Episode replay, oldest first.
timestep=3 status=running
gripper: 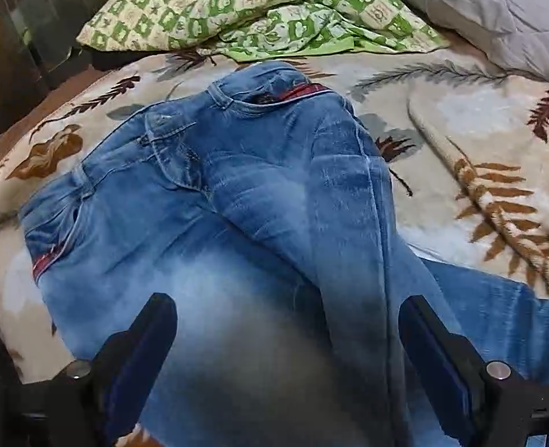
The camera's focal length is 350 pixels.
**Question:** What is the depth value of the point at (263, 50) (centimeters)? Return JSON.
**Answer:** {"result_cm": 47.3}

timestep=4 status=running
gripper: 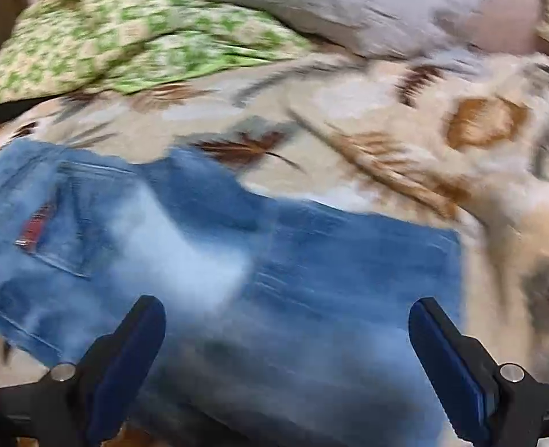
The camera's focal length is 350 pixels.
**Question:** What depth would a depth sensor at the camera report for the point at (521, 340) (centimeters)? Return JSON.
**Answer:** {"result_cm": 17.9}

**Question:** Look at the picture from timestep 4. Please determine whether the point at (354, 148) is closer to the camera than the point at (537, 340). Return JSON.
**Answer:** {"result": false}

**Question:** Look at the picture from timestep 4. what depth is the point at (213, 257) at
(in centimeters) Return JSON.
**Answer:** {"result_cm": 24.0}

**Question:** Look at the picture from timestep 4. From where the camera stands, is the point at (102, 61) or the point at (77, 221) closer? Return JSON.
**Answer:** {"result": "point at (77, 221)"}

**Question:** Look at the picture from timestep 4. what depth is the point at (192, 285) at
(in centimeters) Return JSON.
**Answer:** {"result_cm": 23.0}

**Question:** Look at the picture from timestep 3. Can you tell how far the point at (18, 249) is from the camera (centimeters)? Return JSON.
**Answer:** {"result_cm": 32.2}

